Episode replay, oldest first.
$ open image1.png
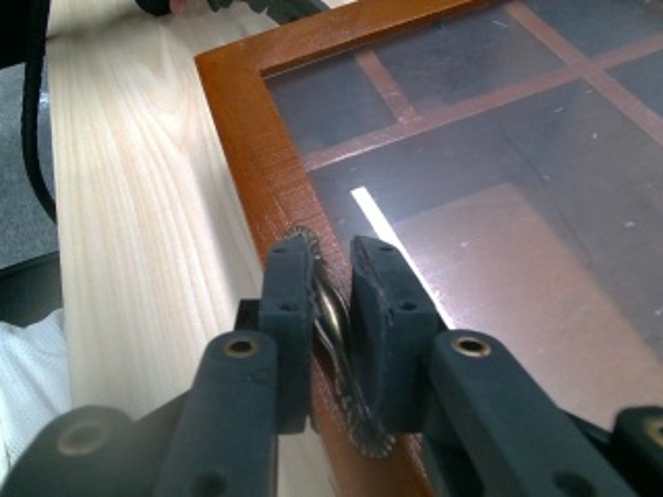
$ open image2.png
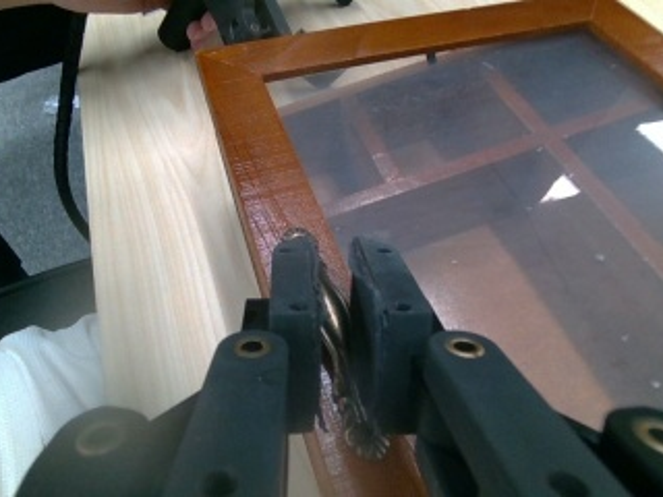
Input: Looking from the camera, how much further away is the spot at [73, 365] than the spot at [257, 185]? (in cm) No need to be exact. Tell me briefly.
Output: About 12 centimetres.
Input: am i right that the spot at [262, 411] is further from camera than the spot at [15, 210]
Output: no
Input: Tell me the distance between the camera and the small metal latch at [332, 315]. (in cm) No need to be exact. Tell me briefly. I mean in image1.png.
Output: Roughly 10 centimetres.
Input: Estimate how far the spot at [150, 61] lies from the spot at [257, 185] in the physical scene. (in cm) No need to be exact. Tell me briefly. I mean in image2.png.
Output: About 23 centimetres, straight-line.
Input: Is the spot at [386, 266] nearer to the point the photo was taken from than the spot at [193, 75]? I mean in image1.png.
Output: yes
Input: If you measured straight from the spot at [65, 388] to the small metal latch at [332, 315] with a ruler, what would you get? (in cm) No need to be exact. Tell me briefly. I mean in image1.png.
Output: Roughly 22 centimetres.
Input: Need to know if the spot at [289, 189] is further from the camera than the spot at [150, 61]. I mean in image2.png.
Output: no
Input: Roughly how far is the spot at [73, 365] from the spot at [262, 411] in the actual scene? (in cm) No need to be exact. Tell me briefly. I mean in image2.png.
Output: Close to 29 centimetres.
